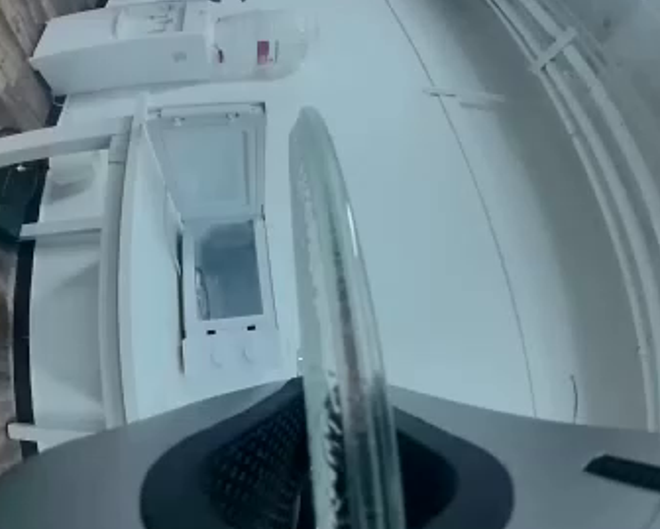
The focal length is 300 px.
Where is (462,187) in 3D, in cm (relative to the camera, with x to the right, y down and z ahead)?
(69.3, -38.8, 145.1)

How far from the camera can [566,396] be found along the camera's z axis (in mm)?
1282

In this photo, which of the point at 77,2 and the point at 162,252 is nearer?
the point at 162,252

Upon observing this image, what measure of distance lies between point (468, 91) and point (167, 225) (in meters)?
1.993

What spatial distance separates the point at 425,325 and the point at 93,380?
126.2cm

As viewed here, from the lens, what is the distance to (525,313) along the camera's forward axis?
1342mm

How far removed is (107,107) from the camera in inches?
42.39

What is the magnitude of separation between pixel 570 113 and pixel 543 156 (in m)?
0.402

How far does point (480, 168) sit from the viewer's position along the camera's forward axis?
5.011 feet

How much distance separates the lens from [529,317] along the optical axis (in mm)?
1342

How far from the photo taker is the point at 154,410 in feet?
1.476

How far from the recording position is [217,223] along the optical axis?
2.730ft

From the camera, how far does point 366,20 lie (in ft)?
5.618

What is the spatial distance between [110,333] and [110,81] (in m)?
1.373

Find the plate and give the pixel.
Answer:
[329, 270]

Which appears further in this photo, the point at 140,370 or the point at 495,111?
the point at 495,111

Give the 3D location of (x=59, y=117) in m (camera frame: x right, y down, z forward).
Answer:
(-1.280, -0.684, 0.985)

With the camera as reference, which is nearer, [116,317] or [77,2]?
[116,317]
